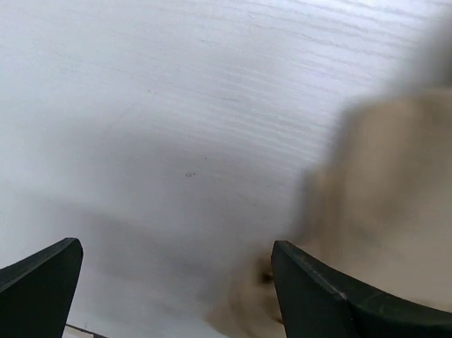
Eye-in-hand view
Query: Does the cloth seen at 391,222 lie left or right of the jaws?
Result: Right
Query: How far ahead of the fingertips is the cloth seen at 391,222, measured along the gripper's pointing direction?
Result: Roughly 0.025 m
